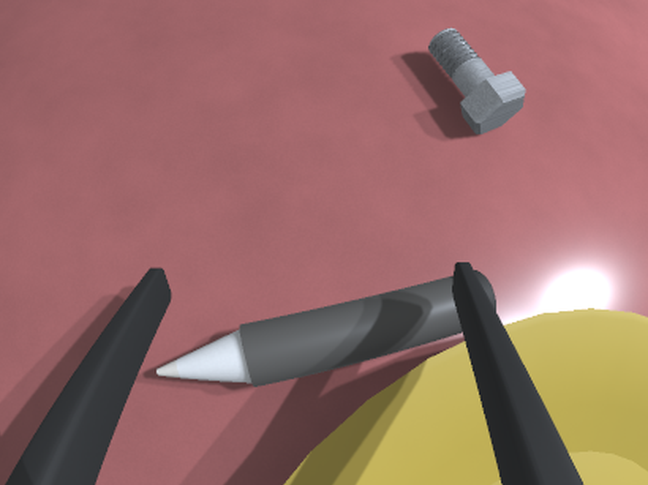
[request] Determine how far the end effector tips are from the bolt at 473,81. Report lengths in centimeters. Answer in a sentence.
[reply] The gap between the jaw tips and the bolt at 473,81 is about 10.5 cm.
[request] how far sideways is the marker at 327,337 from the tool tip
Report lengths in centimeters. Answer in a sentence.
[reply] Laterally, the marker at 327,337 lies away from the gripper tips by 0.6 cm right.
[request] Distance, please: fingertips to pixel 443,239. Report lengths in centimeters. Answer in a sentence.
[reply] The separation between the fingertips and pixel 443,239 measures 5.9 cm.
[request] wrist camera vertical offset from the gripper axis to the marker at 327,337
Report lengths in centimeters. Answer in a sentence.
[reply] To bring the jaws onto the marker at 327,337 vertically in the wrist view, the gripper should travel 1.3 cm down.
